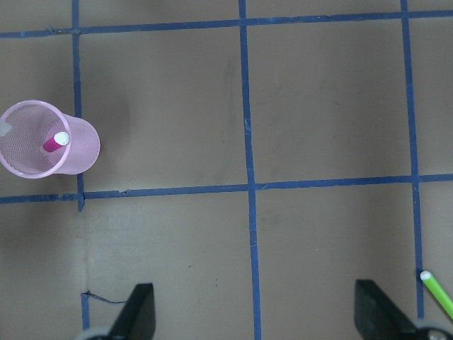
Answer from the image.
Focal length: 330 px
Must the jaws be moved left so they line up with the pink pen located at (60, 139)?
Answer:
yes
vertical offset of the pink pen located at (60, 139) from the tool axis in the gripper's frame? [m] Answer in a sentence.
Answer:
You'd move 0.07 metres up.
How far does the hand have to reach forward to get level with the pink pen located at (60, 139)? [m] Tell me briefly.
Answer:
0.21 metres or so.
